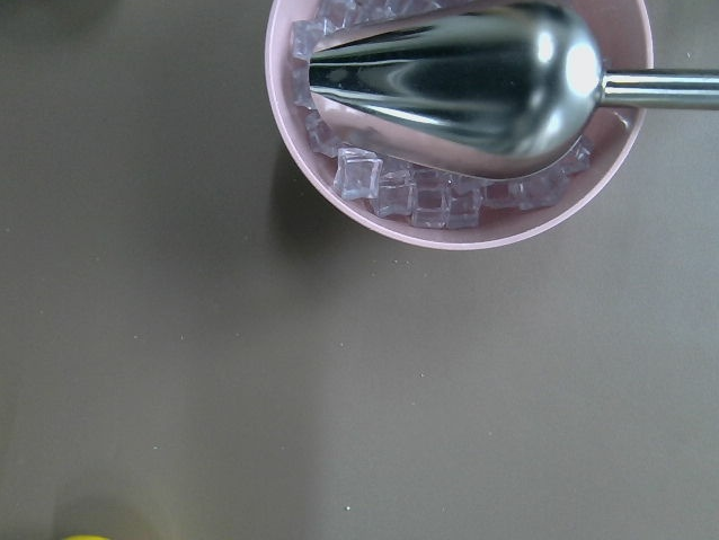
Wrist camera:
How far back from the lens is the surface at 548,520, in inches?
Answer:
14.3 in.
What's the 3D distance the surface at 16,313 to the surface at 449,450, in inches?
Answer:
About 12.6 in, straight-line.
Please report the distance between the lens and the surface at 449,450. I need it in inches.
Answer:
Roughly 14.3 in.
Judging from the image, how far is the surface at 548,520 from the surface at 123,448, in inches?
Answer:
Approximately 11.8 in.
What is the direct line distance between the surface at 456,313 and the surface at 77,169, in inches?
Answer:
roughly 11.3 in
